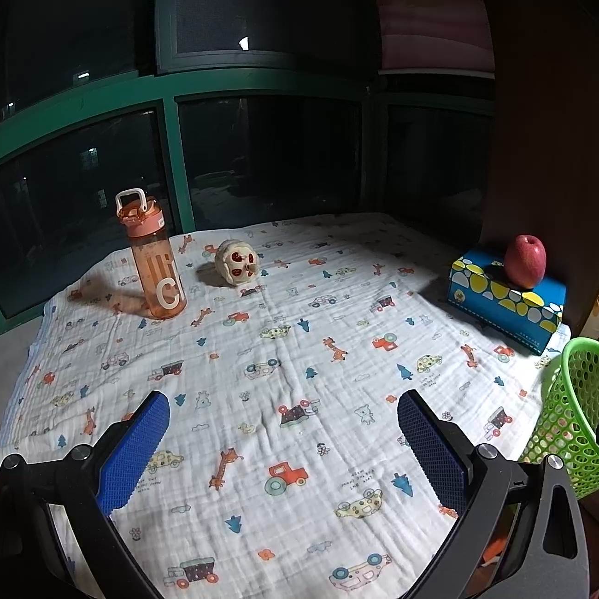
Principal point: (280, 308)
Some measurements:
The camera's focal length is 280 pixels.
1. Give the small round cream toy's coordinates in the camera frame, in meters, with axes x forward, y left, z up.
(0.525, 0.083, 0.099)
